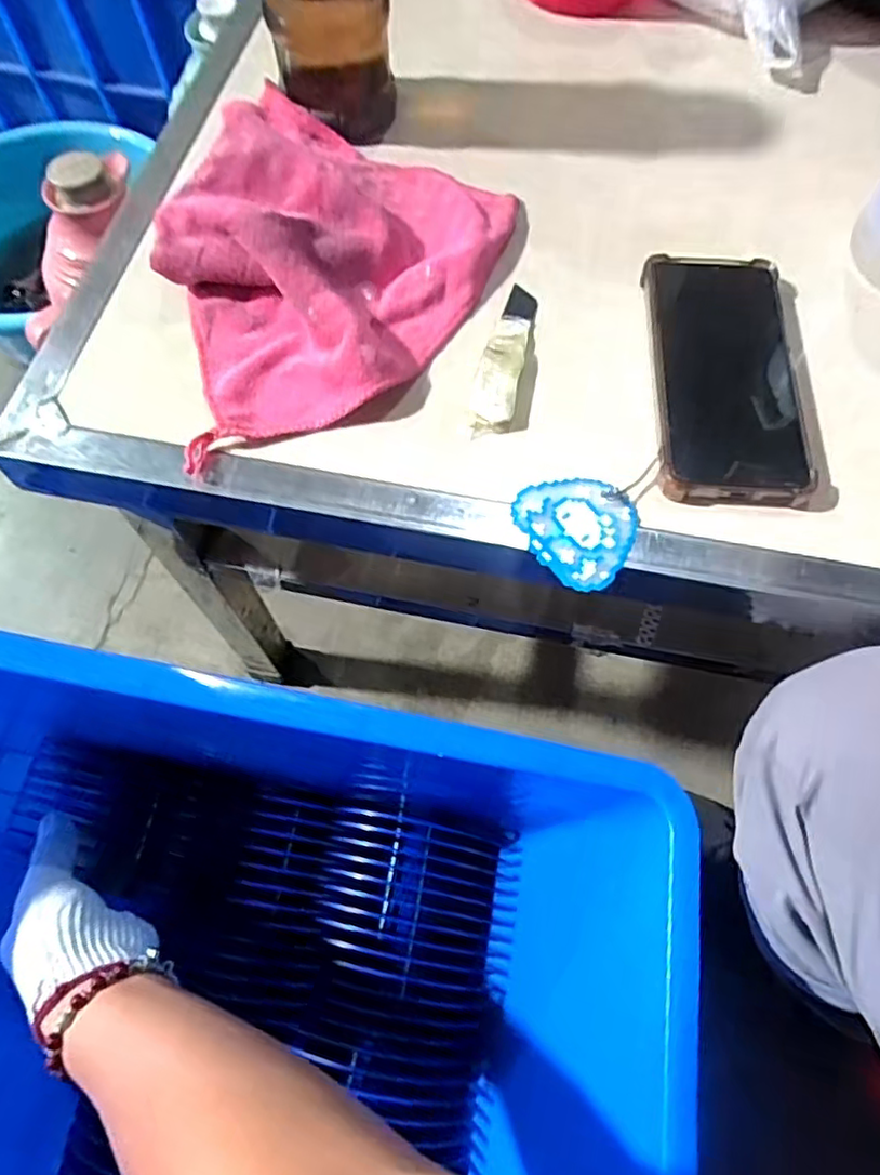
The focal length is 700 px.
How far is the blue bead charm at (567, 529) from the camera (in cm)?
35.0
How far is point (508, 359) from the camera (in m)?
0.385
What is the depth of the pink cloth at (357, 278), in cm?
39.4
